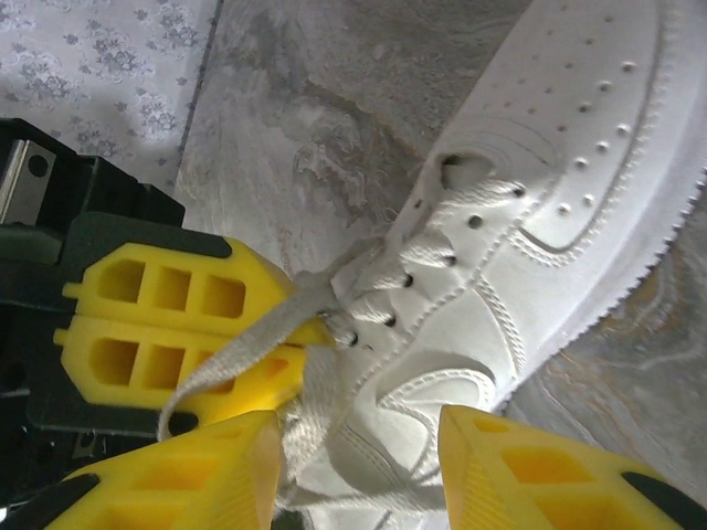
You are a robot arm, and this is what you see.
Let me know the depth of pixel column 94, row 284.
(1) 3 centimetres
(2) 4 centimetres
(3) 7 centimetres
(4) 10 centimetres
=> 4
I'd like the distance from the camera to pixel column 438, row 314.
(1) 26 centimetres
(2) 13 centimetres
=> 2
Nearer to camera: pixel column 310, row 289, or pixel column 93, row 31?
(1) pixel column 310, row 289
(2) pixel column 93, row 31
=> 1
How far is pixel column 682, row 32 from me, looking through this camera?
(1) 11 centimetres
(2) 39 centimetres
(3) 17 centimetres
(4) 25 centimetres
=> 1
